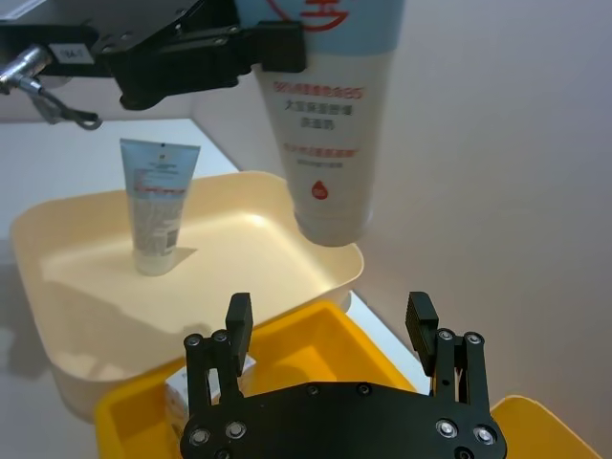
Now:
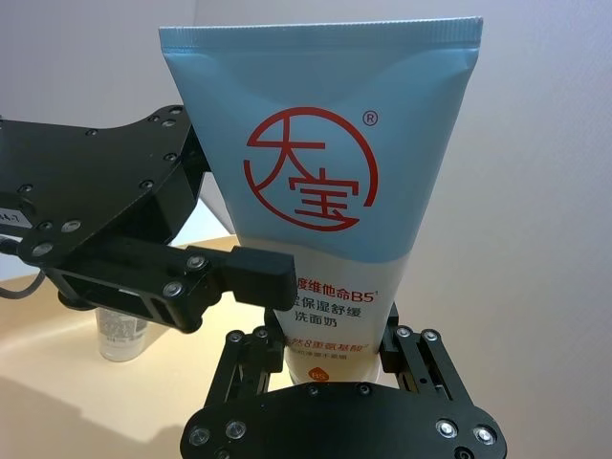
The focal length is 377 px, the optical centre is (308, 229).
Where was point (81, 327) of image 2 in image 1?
[119, 248]
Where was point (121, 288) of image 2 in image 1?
moved
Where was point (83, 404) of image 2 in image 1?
[125, 306]
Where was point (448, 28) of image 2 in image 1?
out of view
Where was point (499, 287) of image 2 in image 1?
[489, 199]
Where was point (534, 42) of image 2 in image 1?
out of view
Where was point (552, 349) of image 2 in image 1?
[532, 250]
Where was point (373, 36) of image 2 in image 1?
out of view
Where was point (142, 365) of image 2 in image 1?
[172, 279]
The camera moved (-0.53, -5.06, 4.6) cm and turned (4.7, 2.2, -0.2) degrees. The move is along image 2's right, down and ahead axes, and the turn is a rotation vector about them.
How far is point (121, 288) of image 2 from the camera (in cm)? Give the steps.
Same point in image 1: it moved, so can't triangulate
Estimated depth ≈ 10.3 cm
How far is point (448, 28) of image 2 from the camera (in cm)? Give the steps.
Same point in image 1: out of view, so can't triangulate
Estimated depth ≈ 7.9 cm
